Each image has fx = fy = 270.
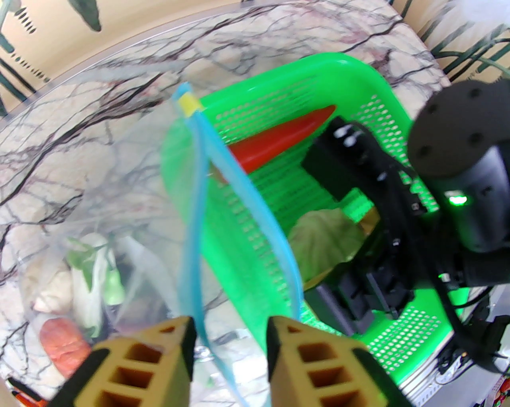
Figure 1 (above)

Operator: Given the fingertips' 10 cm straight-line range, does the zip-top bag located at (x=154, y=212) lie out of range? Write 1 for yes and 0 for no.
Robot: 1
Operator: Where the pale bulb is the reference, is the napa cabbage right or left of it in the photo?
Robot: right
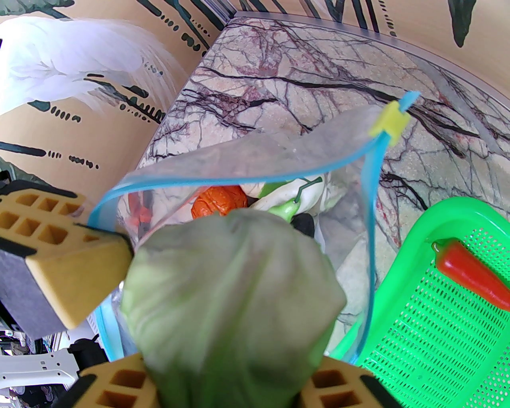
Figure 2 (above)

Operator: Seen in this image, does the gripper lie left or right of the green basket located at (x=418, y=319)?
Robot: left
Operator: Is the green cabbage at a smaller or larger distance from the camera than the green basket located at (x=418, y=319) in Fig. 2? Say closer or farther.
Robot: closer
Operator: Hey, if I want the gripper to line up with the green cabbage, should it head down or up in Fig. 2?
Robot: up
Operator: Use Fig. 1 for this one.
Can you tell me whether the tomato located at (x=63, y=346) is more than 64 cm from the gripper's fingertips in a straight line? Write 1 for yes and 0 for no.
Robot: 0
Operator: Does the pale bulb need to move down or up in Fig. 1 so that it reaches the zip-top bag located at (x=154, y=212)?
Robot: up
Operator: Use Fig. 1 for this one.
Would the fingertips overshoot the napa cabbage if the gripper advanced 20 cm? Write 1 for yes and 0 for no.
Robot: 1
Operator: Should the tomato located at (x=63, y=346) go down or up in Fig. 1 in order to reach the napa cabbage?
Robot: up
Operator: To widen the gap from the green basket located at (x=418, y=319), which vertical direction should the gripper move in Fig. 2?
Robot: up
